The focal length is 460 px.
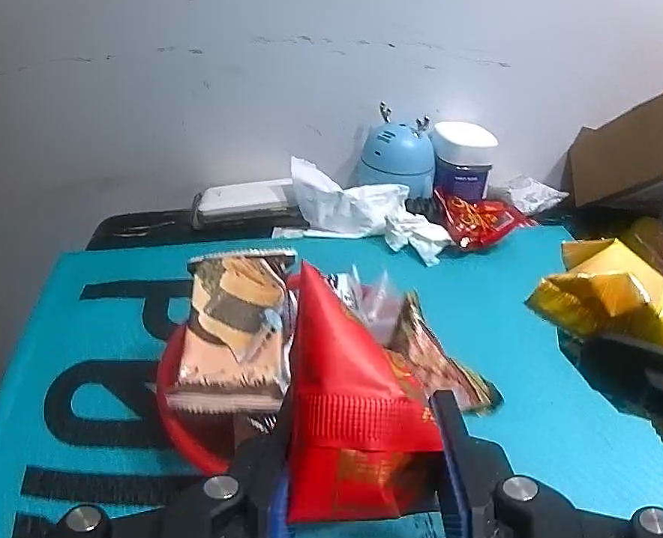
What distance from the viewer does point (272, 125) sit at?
19.88 inches

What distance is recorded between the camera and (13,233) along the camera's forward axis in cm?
53.6

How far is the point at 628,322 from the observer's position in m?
0.11

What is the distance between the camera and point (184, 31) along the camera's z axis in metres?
0.43

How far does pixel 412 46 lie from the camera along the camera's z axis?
1.520 ft

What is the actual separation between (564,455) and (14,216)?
0.68 meters

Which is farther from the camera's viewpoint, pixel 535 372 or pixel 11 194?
pixel 11 194

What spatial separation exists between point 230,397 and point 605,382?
0.581 feet

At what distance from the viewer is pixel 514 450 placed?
0.28 m

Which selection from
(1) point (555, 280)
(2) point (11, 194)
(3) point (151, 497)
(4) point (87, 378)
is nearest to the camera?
(1) point (555, 280)

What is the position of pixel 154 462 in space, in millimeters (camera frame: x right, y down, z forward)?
(-120, 127, 271)

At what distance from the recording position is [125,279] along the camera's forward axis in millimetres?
416

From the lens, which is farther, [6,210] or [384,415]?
[6,210]

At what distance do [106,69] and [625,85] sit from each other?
65.4cm

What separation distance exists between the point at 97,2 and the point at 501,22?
0.45m

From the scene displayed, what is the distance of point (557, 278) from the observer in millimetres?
116

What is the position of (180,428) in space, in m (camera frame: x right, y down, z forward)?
(-0.084, 0.087, 0.232)

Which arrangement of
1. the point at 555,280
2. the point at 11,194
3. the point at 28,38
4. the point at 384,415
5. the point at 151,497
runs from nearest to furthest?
the point at 384,415
the point at 555,280
the point at 151,497
the point at 28,38
the point at 11,194

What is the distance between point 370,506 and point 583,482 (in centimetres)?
26.4

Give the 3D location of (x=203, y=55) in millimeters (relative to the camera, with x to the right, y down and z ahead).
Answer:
(-141, -229, 446)

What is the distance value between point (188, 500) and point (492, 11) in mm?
538

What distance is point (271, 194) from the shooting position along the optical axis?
505mm

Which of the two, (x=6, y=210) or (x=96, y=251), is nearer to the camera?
(x=96, y=251)
